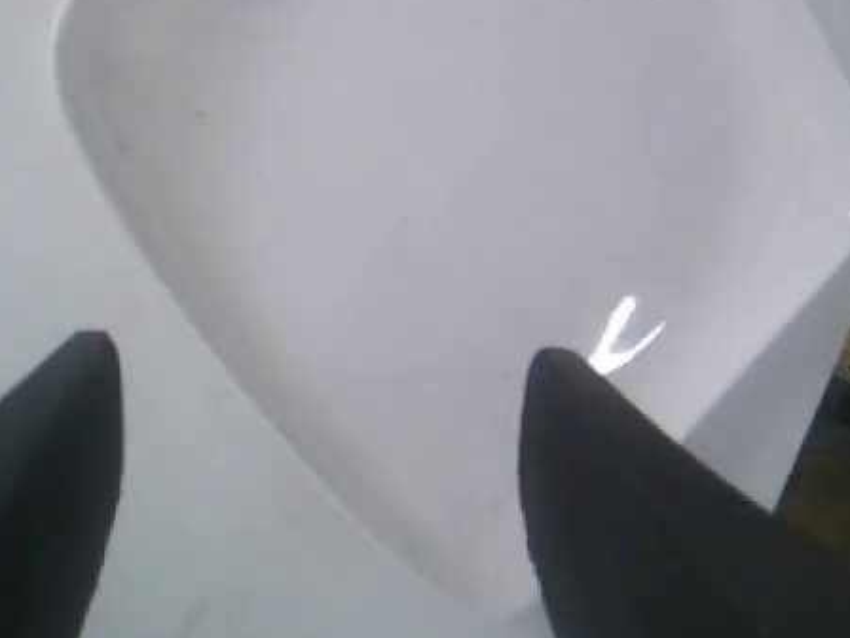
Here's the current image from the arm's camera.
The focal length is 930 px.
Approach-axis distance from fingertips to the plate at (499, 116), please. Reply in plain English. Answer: To be level with the plate at (499, 116), the gripper must still advance 18.6 centimetres.
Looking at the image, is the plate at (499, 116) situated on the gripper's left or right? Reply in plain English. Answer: For alignment with the plate at (499, 116), the direction of travel is right.
